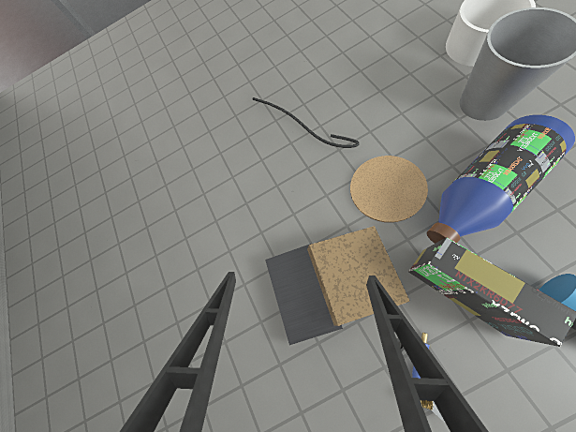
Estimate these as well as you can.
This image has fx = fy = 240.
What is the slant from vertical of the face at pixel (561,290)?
~0 deg
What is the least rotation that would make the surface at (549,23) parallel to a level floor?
~82 deg
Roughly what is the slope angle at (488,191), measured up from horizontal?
~3 deg
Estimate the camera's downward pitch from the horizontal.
~68 deg
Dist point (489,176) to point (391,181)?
~10.6 cm
